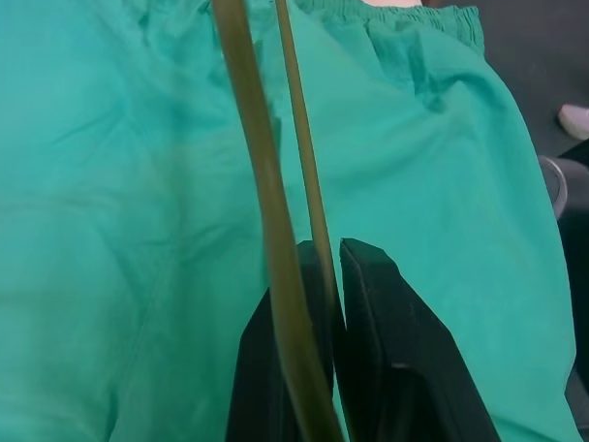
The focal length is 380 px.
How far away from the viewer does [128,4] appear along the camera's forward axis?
0.632 ft

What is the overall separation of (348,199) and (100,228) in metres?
0.099

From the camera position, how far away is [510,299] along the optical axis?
0.512 ft

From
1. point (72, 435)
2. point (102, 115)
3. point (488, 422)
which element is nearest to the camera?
point (488, 422)

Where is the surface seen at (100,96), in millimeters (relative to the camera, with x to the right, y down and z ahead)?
(-93, -60, 182)

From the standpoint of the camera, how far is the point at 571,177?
0.322 meters

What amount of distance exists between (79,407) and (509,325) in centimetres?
16.0

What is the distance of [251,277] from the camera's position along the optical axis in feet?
0.485

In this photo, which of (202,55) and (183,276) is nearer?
(183,276)

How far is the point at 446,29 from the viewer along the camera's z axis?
0.232 metres

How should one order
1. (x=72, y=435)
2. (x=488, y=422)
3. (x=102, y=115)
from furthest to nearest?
1. (x=102, y=115)
2. (x=72, y=435)
3. (x=488, y=422)

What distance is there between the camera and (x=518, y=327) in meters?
0.153

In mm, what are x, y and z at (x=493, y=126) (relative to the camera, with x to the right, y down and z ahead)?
(97, -46, 184)

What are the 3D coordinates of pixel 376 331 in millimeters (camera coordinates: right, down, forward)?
(14, 19, 64)

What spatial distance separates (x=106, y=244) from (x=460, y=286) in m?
0.141

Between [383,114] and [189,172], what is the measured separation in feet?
0.292

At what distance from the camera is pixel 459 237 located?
0.160 m

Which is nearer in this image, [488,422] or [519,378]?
[488,422]

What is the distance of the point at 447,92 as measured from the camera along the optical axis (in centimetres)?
18.5

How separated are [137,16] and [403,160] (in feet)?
0.502

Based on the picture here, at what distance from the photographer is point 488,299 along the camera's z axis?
0.154 metres

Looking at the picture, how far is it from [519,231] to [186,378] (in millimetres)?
152

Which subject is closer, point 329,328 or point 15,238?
point 329,328
